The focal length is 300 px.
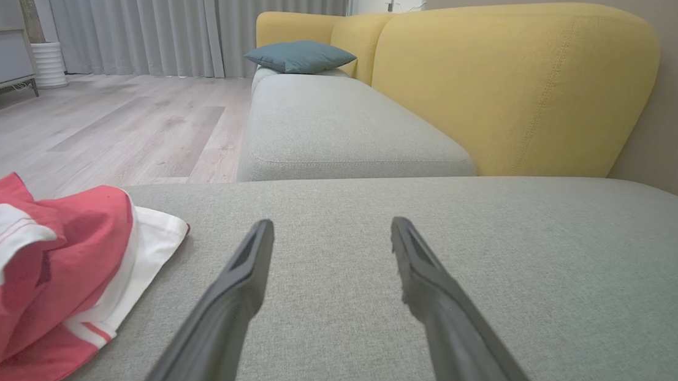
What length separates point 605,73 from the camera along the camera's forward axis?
1.969 feet

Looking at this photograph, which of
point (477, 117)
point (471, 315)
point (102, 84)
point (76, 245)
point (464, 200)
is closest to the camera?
point (471, 315)

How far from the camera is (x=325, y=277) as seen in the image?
27.2 cm

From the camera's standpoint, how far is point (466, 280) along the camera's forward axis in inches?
11.01

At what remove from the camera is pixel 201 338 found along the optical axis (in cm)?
6.1

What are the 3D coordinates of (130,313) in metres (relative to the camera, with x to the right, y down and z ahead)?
(-0.166, 0.098, 0.225)

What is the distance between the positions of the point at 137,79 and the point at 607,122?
3.775m

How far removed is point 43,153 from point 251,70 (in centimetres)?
254.5

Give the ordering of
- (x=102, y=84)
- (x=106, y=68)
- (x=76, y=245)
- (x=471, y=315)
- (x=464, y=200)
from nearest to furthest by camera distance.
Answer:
(x=471, y=315) → (x=76, y=245) → (x=464, y=200) → (x=102, y=84) → (x=106, y=68)

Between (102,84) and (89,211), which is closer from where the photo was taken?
(89,211)

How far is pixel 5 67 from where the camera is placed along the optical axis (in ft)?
6.361

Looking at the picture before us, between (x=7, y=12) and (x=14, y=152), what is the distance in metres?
1.923

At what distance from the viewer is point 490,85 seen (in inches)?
29.42

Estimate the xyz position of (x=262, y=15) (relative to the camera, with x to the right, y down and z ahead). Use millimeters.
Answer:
(-676, -1541, 2640)

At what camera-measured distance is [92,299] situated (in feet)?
0.641

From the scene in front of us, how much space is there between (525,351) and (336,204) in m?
0.247

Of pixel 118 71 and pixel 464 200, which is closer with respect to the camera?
pixel 464 200

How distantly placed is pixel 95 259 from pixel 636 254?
1.754ft

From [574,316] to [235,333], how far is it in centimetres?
30.3

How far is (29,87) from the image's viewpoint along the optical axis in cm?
245.1

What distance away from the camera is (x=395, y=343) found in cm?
22.1

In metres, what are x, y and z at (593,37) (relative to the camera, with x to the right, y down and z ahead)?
(0.490, -0.296, 0.576)

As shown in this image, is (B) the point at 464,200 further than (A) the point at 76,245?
Yes
